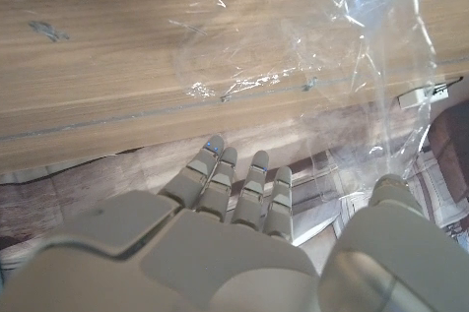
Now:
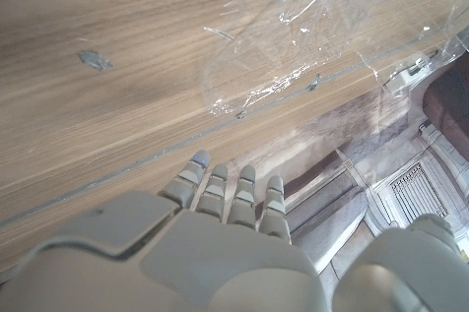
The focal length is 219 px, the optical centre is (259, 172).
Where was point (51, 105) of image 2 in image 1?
[8, 60]
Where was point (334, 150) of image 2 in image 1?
[324, 150]
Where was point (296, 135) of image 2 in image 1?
[291, 125]
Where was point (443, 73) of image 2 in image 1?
[462, 102]
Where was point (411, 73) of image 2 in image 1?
[426, 93]
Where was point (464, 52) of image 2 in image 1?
out of view
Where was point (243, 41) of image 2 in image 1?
[221, 38]
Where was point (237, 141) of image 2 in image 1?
[226, 118]
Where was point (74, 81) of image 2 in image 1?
[29, 44]
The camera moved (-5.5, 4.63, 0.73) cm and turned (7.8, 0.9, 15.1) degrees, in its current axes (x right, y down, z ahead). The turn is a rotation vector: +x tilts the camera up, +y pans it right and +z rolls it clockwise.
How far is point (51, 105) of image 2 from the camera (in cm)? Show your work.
Match in image 1: (8, 60)
Lens distortion: small, but non-square pixels can throw off triangulation
Estimated depth: about 17.8 cm
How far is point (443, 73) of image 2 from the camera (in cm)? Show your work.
Match in image 1: (462, 102)
Lens distortion: small, but non-square pixels can throw off triangulation
Estimated depth: about 90.4 cm
